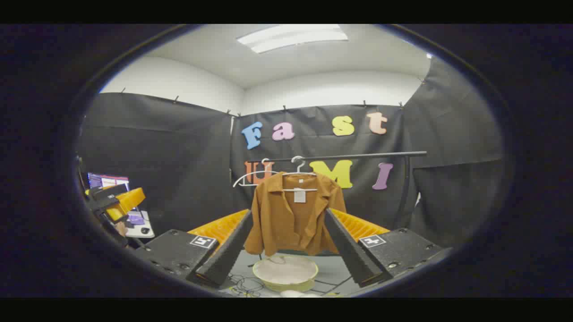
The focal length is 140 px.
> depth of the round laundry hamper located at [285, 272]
68.2 centimeters.
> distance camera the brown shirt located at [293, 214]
60.1 centimeters.
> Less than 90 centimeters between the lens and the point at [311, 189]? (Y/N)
Y.
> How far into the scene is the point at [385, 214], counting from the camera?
93.3 centimeters.
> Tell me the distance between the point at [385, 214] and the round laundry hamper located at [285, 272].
102.5 centimeters.
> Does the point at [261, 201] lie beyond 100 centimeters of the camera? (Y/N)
N.
